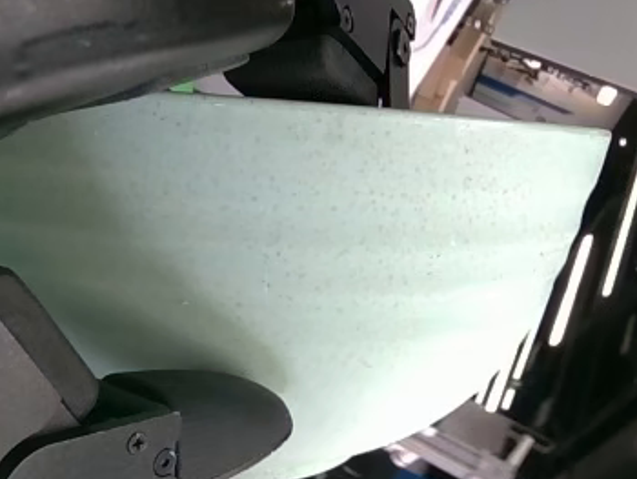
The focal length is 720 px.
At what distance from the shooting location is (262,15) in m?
0.07

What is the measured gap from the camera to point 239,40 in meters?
0.07

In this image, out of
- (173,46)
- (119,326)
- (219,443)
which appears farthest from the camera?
(119,326)

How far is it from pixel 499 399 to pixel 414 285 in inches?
282.88

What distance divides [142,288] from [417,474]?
7.21 meters

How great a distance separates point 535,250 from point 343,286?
0.04 meters

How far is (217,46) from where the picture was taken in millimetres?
70

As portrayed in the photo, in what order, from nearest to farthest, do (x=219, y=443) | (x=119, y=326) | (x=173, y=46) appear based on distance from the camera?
(x=173, y=46), (x=219, y=443), (x=119, y=326)

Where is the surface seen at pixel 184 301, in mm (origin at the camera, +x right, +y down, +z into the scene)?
(-20, 9, 108)

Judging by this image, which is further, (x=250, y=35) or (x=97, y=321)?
(x=97, y=321)

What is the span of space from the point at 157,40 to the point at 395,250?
2.14 inches

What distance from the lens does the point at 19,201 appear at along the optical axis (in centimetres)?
10.4

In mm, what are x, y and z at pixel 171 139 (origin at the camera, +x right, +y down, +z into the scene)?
(-20, -13, 95)

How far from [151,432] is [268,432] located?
0.075 feet

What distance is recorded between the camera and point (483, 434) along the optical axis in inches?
270.95

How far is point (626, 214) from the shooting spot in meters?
6.17

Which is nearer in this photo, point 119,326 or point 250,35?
point 250,35

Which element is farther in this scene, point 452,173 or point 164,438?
point 452,173

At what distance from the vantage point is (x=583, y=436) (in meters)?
6.34

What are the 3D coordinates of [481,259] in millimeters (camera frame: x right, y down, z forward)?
(26, 3, 115)

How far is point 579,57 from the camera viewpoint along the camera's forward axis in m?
1.17

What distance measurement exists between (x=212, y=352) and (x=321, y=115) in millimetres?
42

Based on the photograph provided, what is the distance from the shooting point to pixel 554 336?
21.648 ft
